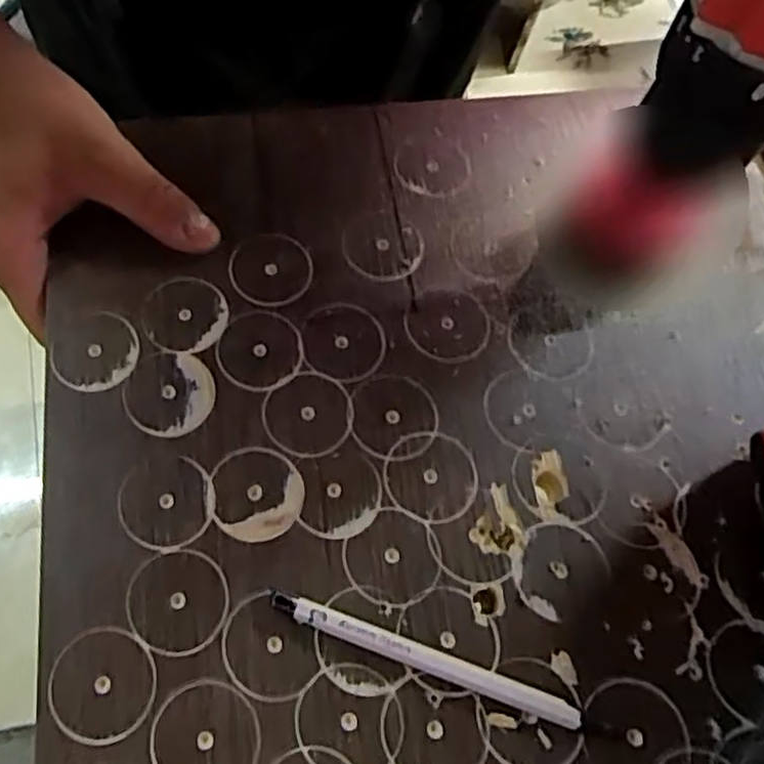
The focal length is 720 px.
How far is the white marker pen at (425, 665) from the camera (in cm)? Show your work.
Opposite edges: (270, 597), (581, 720)
Real span parallel to the image plane ≈ 11.1 cm
Span in pixels = sqrt((581 - 270)^2 + (720 - 597)^2) = 334 px
Depth = focal length * real span / span in pixels = 720 * 11.1 / 334 = 23.9 cm
